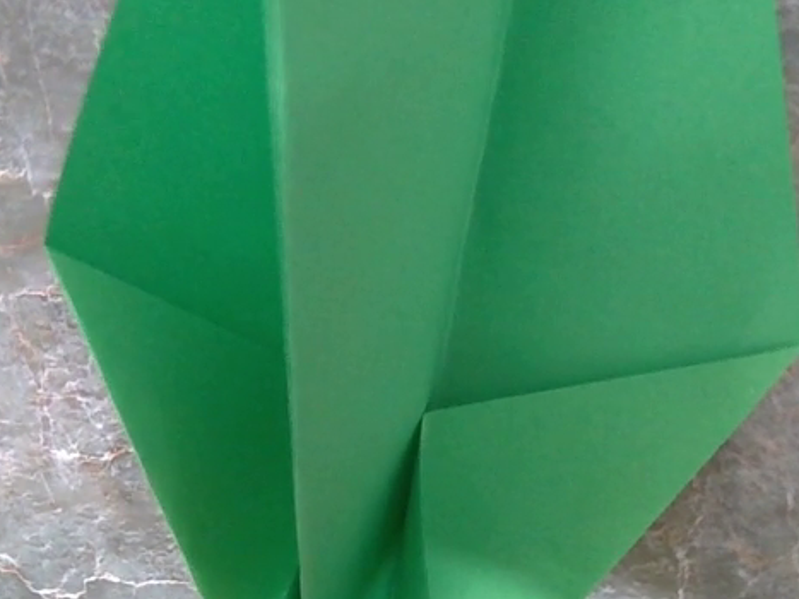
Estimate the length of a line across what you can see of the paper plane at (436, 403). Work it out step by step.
True size ≈ 8.9 cm
Edge pixels: (117, 403), (755, 403)
Size in the image = 755 - 117 = 638 px
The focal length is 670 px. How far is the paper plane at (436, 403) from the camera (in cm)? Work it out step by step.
Distance from the camera = focal length · true size / size in the image = 670 · 8.9 / 638 = 9.3 cm
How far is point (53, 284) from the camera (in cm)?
12.0
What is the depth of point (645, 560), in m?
0.106
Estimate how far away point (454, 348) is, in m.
0.088
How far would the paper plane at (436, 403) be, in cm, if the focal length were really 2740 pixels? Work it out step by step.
Distance from the camera = focal length · true size / size in the image = 2740 · 8.9 / 638 = 38.2 cm
